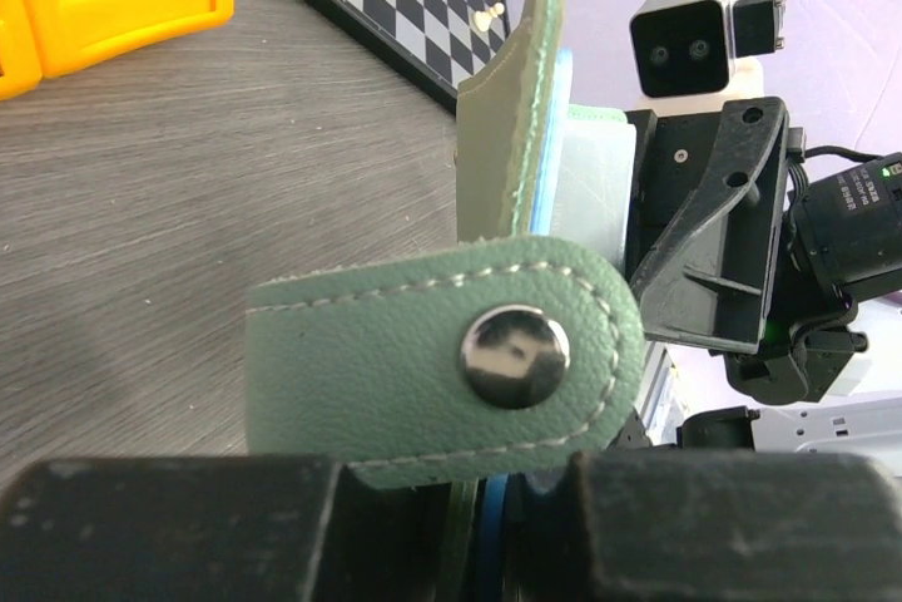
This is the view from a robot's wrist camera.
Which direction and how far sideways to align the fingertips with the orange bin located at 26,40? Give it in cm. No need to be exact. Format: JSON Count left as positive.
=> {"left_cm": 17}
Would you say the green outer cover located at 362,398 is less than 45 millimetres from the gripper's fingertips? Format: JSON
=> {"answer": false}
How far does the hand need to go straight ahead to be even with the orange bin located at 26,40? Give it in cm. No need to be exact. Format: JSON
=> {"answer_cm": 12}
